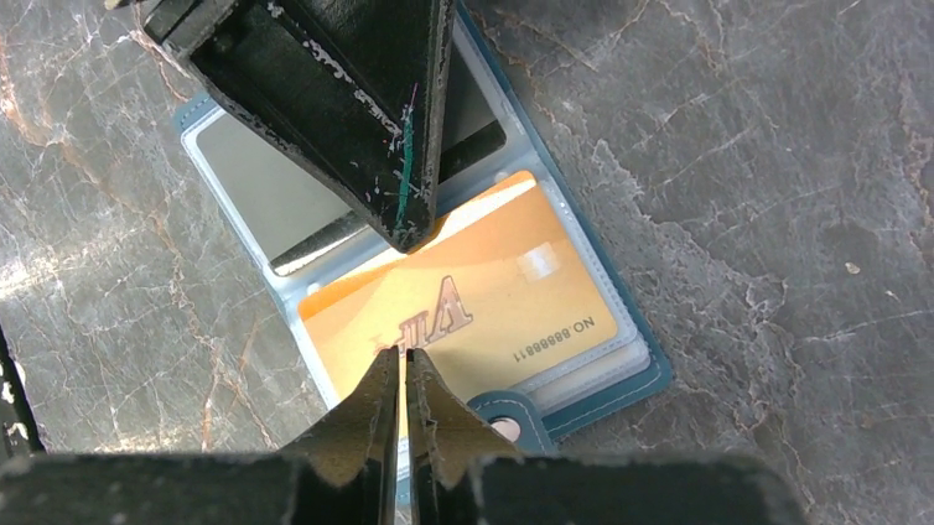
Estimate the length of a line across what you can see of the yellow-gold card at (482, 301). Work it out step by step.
Physical size: about 8.3 cm
Endpoints: (333, 385), (575, 249)
Size in pixels = sqrt((575 - 333)^2 + (385 - 249)^2) = 278 px
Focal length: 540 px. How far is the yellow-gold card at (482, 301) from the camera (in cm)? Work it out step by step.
Depth = focal length * physical size / size in pixels = 540 * 8.3 / 278 = 16.1 cm
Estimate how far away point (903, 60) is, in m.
0.139
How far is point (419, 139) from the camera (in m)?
0.137
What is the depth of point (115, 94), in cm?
19.8
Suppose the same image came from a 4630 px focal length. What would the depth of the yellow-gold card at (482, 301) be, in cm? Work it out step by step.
Depth = focal length * physical size / size in pixels = 4630 * 8.3 / 278 = 138.2 cm
